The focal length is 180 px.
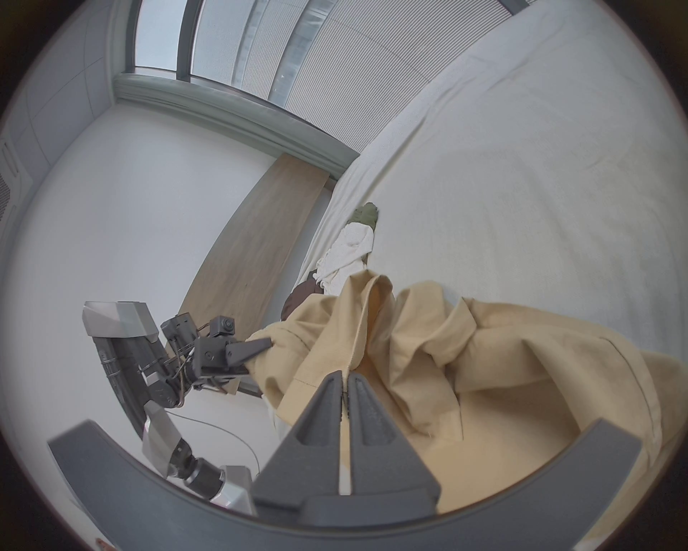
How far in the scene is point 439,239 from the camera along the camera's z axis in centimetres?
22.6

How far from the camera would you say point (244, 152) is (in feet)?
3.664

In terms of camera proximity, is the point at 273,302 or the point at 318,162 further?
the point at 318,162

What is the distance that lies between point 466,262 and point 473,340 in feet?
0.333

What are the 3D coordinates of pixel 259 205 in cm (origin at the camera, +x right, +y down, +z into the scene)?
(-49.3, -41.4, 99.6)

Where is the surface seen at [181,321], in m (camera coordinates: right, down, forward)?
(-0.269, 0.074, 0.242)

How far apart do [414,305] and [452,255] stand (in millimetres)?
103

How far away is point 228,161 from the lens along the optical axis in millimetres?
1041

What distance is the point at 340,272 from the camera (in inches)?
15.02

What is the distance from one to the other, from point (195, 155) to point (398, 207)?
1442 mm

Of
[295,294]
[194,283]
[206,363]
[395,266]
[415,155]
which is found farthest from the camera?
[194,283]

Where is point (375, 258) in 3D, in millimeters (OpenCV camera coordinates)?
(62, -33, 353)

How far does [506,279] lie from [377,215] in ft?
1.109

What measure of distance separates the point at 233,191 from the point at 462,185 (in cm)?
124.7

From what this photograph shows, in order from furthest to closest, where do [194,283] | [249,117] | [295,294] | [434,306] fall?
[249,117], [194,283], [295,294], [434,306]

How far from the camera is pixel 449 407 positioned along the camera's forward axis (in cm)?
10.7

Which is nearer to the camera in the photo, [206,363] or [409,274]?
[206,363]

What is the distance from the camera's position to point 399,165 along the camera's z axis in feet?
1.425

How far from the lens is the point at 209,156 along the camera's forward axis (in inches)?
38.48

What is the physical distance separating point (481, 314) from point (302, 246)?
1.047 metres

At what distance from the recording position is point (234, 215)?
921 mm

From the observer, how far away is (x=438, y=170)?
0.279m

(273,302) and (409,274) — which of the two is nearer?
(409,274)
